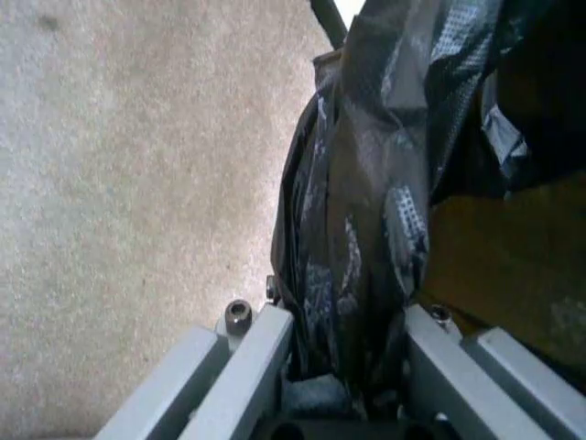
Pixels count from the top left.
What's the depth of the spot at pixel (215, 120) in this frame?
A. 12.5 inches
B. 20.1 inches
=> B
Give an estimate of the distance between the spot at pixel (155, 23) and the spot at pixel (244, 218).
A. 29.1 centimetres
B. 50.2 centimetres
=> A
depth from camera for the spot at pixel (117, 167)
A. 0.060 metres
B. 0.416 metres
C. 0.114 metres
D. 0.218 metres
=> B
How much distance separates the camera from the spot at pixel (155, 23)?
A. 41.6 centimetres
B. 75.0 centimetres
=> A
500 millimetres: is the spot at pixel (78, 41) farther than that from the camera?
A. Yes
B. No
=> B
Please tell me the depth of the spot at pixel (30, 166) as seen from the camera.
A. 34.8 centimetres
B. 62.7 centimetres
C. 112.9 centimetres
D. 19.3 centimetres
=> A
